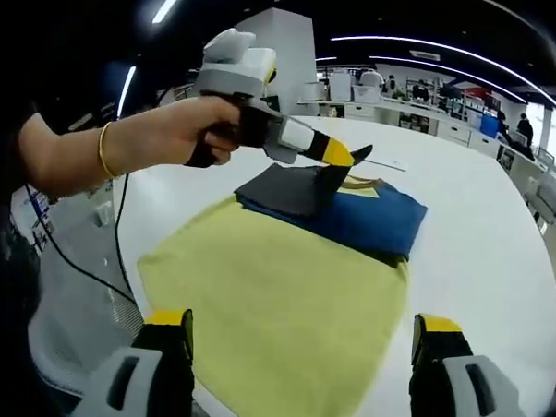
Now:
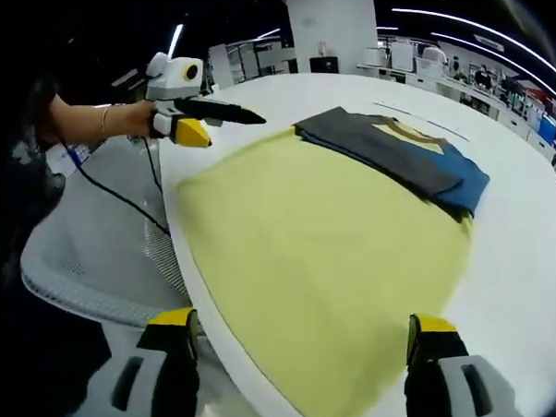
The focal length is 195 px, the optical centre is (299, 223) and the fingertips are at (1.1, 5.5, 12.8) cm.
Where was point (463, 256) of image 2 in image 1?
[399, 301]
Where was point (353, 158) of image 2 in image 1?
[290, 223]
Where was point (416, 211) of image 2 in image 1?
[352, 267]
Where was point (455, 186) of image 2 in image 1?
[390, 231]
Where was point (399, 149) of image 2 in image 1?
[334, 203]
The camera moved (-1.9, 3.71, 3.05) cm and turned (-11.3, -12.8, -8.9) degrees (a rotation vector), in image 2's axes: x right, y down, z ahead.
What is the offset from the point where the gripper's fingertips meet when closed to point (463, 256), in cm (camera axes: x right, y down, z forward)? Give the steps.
Same point in image 1: (399, 301)
Lens distortion: too large to triangulate
Depth by eye ≈ 13.9 cm
Right of the camera ≈ 16.0 cm
Down from the camera ≈ 3.2 cm
From the fingertips = (right, down, depth) - fingertips = (16.0, 3.2, 13.9) - (1.1, 5.5, 12.8) = (14.9, -2.3, 1.1) cm
Would closing now pinch that exact spot? no
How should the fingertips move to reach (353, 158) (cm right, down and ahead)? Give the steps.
Same point in image 1: (290, 223)
Lens distortion: too large to triangulate
Depth by eye ≈ 26.6 cm
Right of the camera ≈ 7.9 cm
Down from the camera ≈ -9.6 cm
From the fingertips = (right, down, depth) - fingertips = (7.9, -9.6, 26.6) - (1.1, 5.5, 12.8) = (6.8, -15.1, 13.8) cm
Would closing now pinch that exact spot? no
